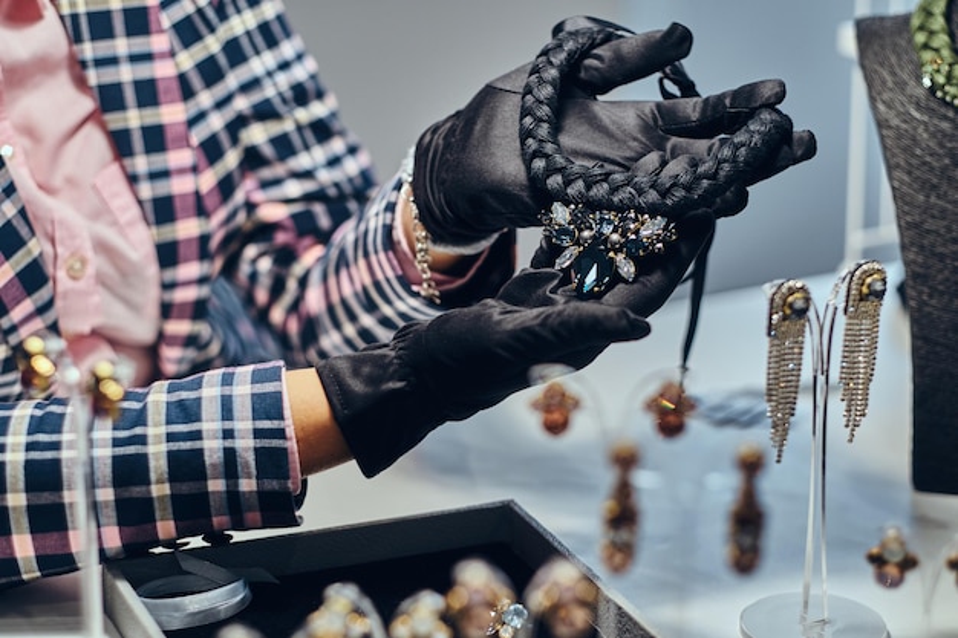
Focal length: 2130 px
Input: Planning a pinch grasp: is the braided leather necklace at (x=611, y=193) narrower than the 2 inches finger gap?
Output: No
Input: will need to grip the black leather glove at (x=588, y=133), how wide is it
Output: Around 4.6 inches
Input: Find the distance between the crystal cluster pendant at (x=603, y=244) and the camera.
Output: Around 42.7 inches
